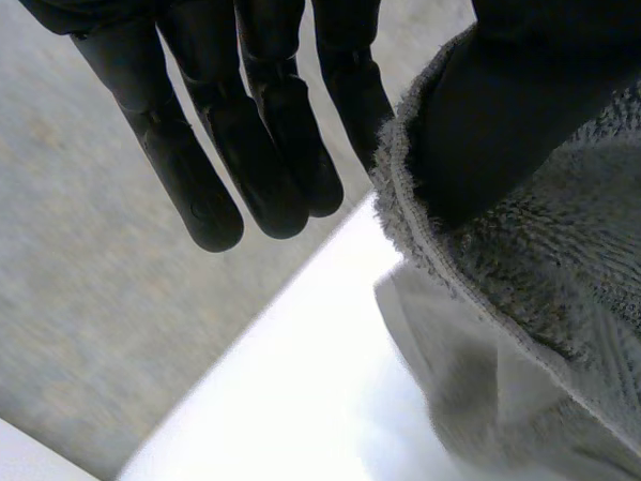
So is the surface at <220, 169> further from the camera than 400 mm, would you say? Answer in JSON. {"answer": true}
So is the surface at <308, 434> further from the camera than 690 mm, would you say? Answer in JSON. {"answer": false}
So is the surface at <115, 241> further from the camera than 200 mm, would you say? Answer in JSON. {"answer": true}
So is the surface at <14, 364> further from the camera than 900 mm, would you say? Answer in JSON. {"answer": false}
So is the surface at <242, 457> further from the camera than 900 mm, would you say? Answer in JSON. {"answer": false}
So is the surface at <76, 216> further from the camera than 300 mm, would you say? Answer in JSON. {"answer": true}
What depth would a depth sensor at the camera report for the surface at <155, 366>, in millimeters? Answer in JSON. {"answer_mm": 641}
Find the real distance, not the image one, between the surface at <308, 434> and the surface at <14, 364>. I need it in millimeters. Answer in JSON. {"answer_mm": 480}
